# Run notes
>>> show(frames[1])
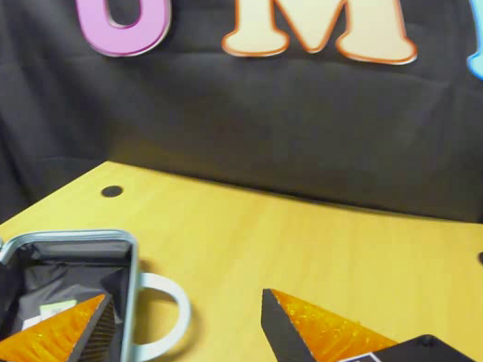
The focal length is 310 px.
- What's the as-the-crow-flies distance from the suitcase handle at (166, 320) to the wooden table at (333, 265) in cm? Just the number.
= 30.6
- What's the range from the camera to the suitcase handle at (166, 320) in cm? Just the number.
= 39.1
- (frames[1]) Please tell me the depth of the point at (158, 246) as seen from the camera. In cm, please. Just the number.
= 53.7
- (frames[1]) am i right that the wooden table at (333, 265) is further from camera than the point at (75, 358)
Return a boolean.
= true
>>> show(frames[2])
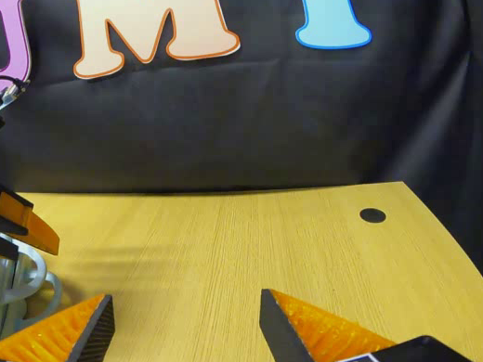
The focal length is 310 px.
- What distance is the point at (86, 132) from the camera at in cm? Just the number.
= 66.7
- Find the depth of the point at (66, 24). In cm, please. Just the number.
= 52.7
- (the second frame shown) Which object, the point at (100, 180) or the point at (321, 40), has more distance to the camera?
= point at (100, 180)
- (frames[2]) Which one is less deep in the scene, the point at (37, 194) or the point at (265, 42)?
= point at (265, 42)
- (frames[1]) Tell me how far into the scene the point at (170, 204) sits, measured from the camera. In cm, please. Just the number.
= 66.3
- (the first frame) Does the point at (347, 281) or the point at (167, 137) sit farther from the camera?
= point at (167, 137)
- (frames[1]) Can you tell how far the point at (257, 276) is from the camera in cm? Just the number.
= 48.5
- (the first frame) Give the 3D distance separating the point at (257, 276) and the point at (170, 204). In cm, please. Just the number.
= 28.8
